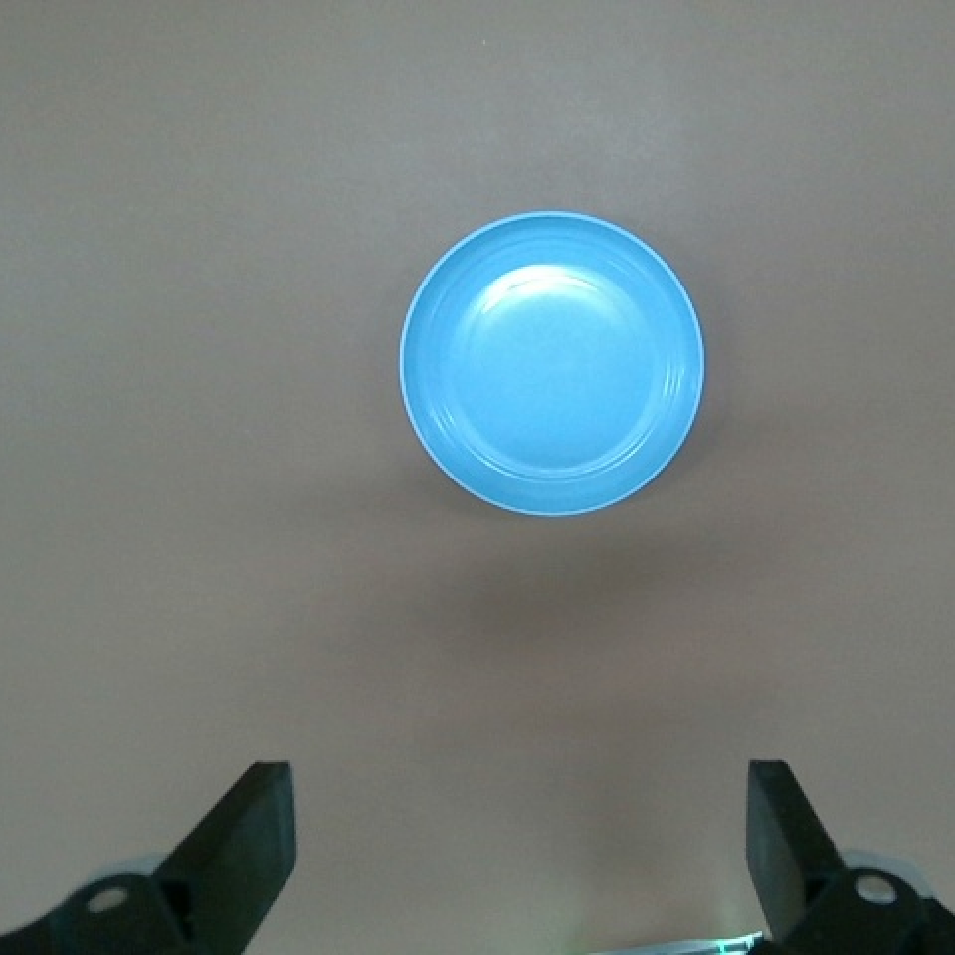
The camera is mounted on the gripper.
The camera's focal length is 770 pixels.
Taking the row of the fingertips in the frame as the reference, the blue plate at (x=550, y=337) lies above it.
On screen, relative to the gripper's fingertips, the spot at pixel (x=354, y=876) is lower.
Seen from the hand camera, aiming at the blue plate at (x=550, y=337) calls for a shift up.
